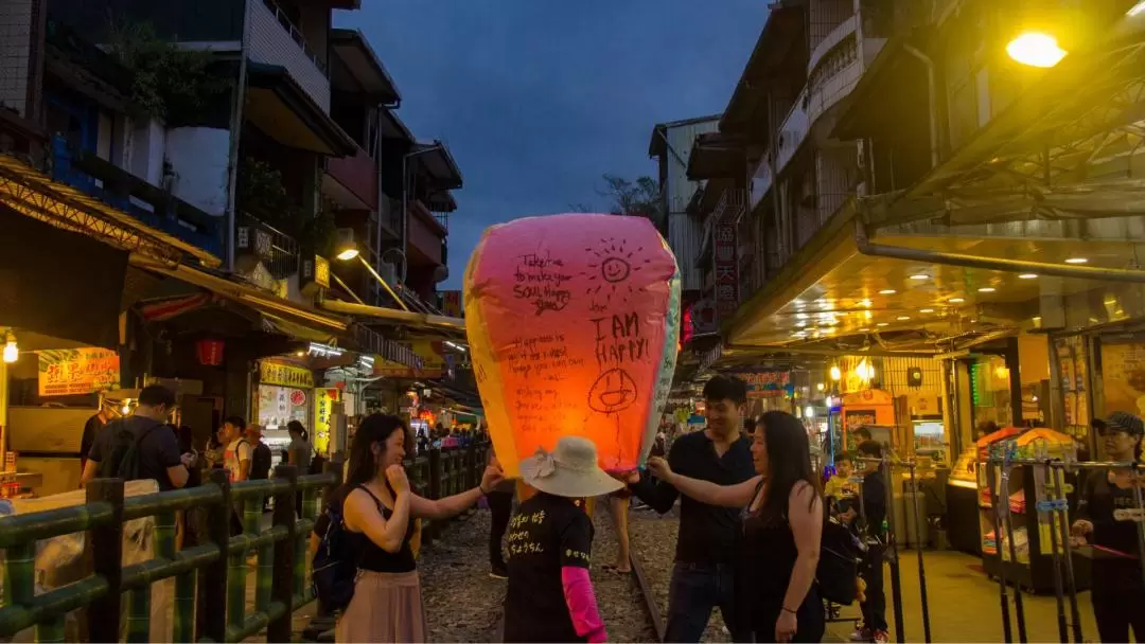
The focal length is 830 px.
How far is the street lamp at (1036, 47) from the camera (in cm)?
475.8
